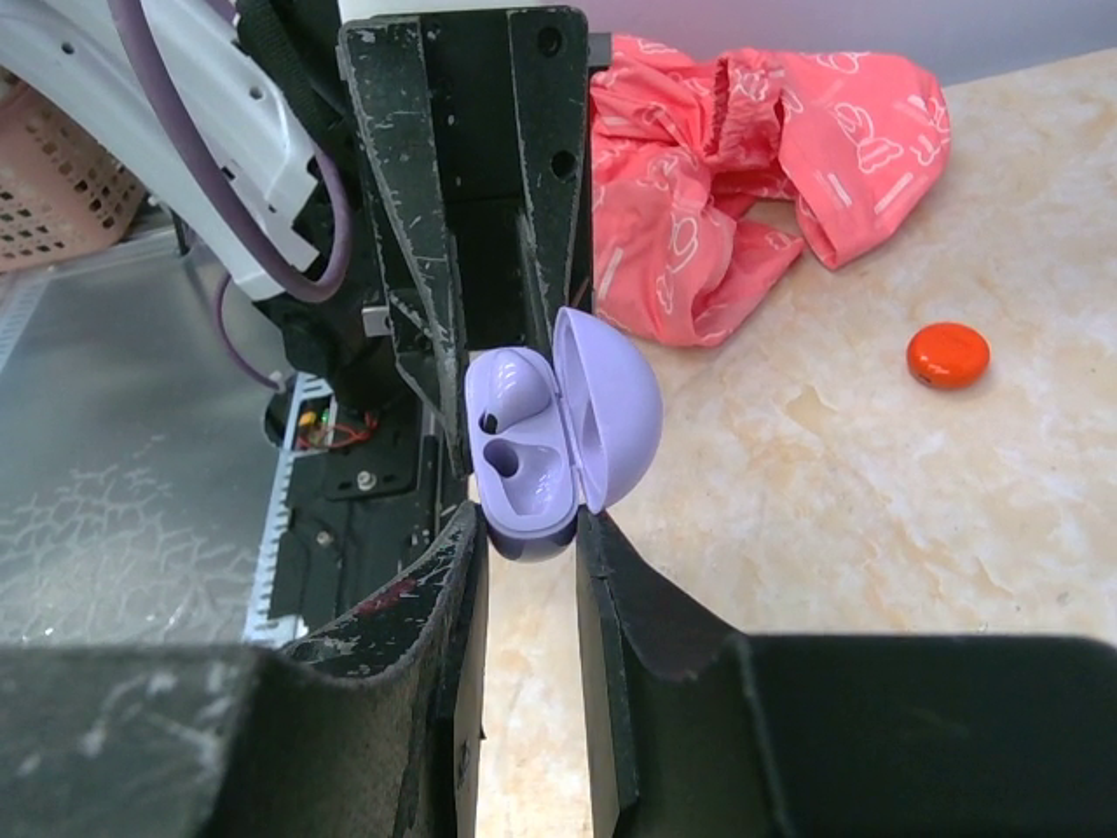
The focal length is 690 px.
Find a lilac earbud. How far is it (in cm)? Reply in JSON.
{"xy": [520, 393], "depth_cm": 14.6}
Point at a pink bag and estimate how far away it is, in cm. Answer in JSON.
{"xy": [840, 135], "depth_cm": 52.2}
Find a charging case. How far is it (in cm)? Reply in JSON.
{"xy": [587, 449], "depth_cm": 13.9}
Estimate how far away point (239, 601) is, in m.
0.471
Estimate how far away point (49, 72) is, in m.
0.324
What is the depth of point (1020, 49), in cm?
66.6
